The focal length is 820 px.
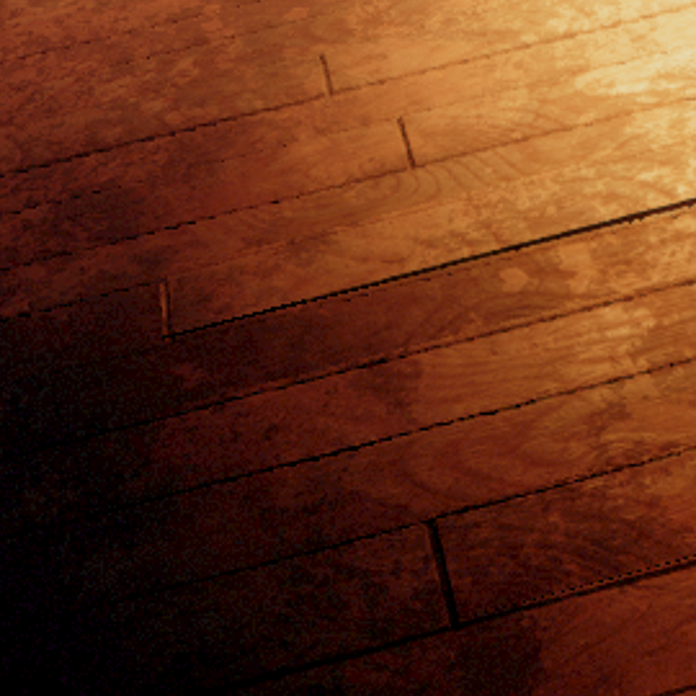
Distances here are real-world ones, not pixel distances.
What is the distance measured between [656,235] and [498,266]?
16.8 inches

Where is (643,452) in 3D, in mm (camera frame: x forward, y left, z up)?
(1732, -654, -232)

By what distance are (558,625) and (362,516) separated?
1.63 feet

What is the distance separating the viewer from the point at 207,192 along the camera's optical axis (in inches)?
107

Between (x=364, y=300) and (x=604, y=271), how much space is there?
0.64 metres

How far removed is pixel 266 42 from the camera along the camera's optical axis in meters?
3.26

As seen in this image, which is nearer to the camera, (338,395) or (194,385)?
(338,395)

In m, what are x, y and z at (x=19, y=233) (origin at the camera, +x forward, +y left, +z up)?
(2.80, 0.98, 0.32)

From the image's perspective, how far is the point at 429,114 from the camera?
9.01ft

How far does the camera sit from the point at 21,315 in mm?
2528

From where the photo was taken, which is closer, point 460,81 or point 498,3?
point 460,81

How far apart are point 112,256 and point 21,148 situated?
758 millimetres

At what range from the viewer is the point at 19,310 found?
8.35ft

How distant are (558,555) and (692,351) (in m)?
0.63

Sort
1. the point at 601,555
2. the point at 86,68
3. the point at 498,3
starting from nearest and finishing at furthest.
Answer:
the point at 601,555 < the point at 498,3 < the point at 86,68

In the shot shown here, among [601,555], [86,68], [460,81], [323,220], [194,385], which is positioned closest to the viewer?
[601,555]

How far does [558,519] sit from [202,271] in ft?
4.20

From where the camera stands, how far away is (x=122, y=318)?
2.42 metres

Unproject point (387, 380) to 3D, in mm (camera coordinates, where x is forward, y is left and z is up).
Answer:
(2047, -108, -89)

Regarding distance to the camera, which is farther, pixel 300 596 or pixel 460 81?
pixel 460 81

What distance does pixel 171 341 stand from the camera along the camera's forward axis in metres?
2.32

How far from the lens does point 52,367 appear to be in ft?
7.73

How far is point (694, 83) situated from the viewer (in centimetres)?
255
